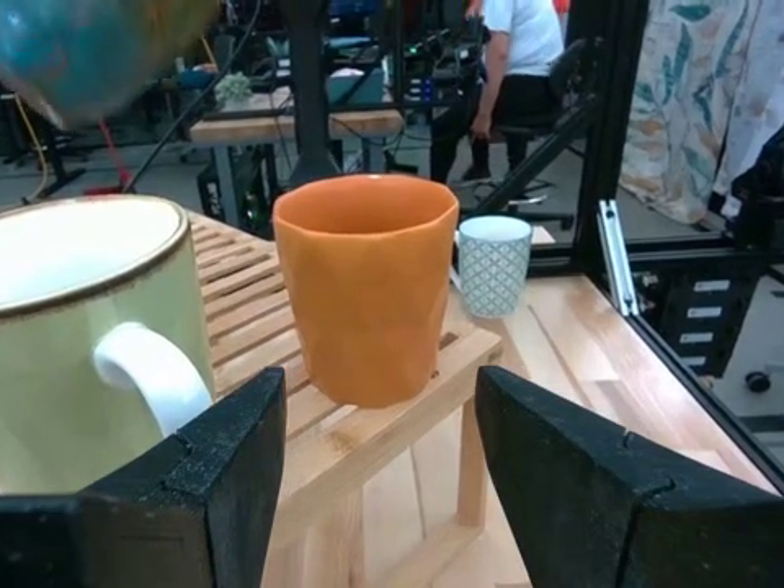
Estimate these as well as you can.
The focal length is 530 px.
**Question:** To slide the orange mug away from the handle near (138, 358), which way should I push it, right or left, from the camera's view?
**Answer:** Right

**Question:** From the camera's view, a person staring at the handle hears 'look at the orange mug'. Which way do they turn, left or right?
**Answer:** Right

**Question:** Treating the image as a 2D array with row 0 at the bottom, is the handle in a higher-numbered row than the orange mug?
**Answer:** No

